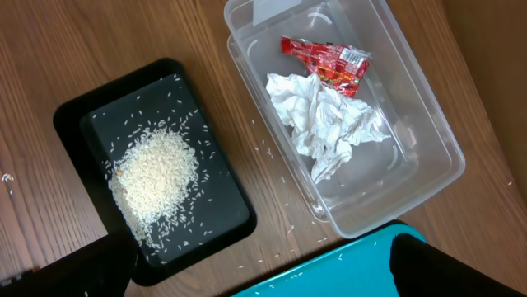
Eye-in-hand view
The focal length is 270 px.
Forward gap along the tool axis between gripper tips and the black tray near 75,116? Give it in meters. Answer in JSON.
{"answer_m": 0.286}
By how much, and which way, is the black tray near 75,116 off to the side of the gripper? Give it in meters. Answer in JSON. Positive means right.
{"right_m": -0.268}
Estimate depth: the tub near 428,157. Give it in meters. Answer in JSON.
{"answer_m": 0.384}
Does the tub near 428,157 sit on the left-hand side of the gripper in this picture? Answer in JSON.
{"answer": false}
